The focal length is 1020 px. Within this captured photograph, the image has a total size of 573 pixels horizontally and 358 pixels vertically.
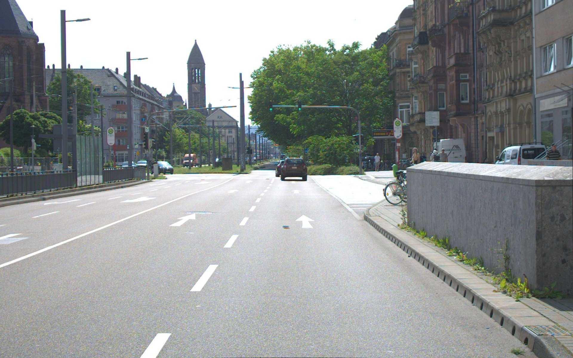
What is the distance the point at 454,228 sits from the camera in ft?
53.9

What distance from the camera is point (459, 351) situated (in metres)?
8.34

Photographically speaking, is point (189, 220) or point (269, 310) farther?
point (189, 220)

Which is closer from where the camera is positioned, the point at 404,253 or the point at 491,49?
the point at 404,253

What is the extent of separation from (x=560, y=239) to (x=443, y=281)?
2839 millimetres

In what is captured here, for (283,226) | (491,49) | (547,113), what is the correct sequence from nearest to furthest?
(283,226)
(547,113)
(491,49)

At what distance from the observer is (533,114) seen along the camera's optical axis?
5972 centimetres

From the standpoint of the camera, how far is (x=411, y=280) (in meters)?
13.2

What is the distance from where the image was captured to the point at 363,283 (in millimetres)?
12838

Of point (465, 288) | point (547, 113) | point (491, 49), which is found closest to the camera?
point (465, 288)

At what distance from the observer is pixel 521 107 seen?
199ft

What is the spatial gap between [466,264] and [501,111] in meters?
55.3

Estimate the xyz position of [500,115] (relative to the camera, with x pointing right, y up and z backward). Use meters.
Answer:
(14.48, 4.04, -68.72)

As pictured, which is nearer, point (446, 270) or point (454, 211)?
point (446, 270)

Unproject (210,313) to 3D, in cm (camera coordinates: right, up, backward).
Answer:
(-75, -138, -1026)

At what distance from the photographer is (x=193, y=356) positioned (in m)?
8.05

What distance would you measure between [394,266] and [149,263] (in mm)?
3596

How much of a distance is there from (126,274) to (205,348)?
551 cm

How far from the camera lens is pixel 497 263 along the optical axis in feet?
42.5

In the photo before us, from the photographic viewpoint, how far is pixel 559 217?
34.4 ft

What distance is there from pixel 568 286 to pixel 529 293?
0.39m

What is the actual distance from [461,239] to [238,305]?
5.87 metres

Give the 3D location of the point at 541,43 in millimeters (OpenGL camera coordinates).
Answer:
(14243, 7269, -56773)
